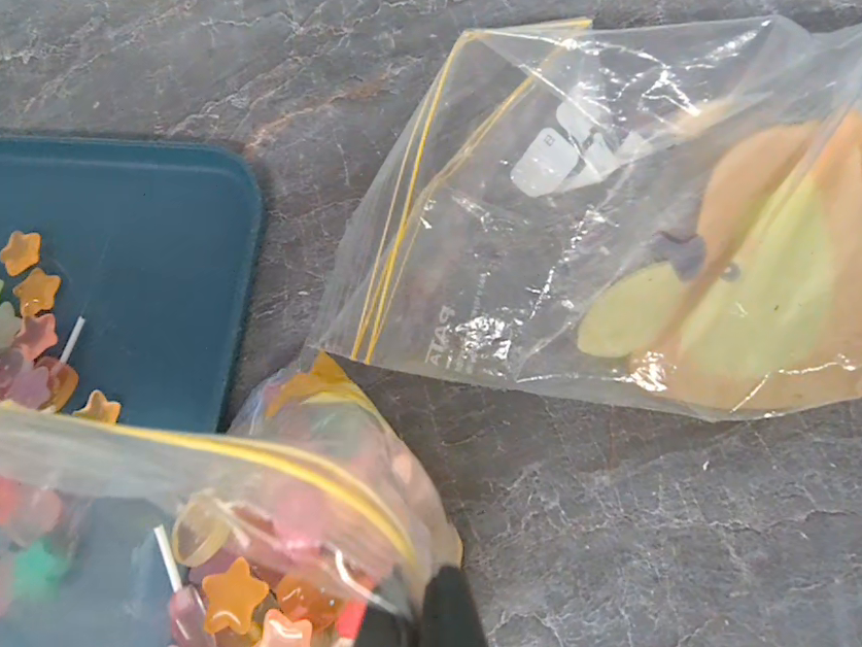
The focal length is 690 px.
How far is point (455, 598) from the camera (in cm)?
8.7
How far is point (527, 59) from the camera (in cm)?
32.3
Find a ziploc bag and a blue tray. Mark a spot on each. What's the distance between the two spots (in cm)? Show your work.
Ziploc bag: at (627, 231), depth ~ 29.3 cm
Blue tray: at (147, 214), depth ~ 34.3 cm
Gap across the image ~ 22.2 cm
Depth gap = 34.3 - 29.3 = 5.0 cm
Distance = sqrt(gap across the image**2 + depth gap**2) = sqrt(22.2**2 + 5.0**2) = 22.8 cm
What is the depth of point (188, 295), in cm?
32.3
